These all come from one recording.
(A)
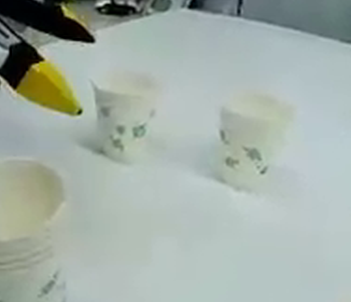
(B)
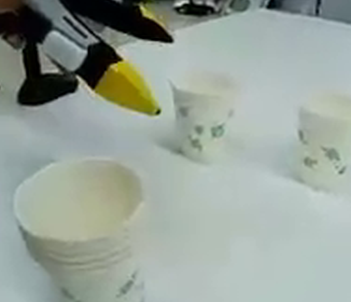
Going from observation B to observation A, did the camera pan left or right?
right

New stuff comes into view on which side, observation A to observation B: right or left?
left

